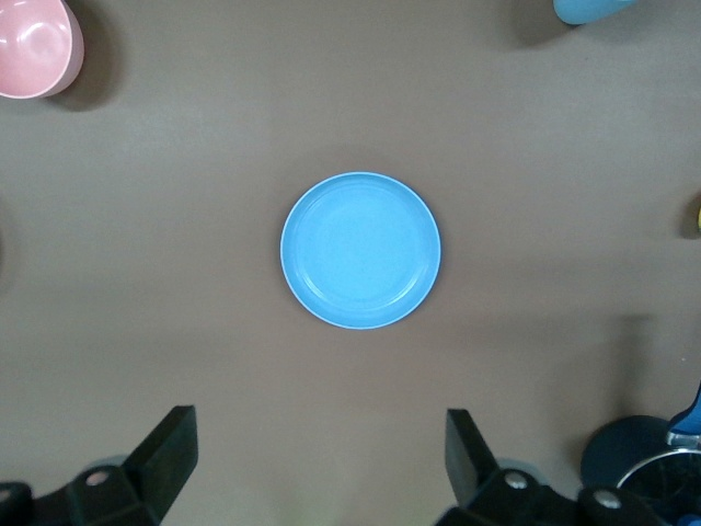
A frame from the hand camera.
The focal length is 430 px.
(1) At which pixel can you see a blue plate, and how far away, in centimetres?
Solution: (360, 249), 54.0 cm
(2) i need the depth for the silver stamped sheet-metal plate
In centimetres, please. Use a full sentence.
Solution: I don't see any silver stamped sheet-metal plate in this image.
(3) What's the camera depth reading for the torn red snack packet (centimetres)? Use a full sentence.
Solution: I don't see a torn red snack packet.
